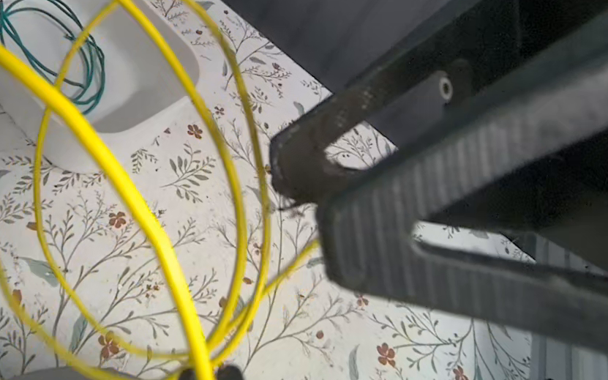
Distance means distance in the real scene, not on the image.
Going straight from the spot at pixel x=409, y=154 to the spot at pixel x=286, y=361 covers 34.1 cm.
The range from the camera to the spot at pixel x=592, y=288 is 9.6 cm.
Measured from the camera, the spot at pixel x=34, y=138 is 35.4 cm away.
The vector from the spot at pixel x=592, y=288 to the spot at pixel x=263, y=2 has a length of 64.6 cm.
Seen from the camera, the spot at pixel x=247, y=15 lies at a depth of 69.6 cm.
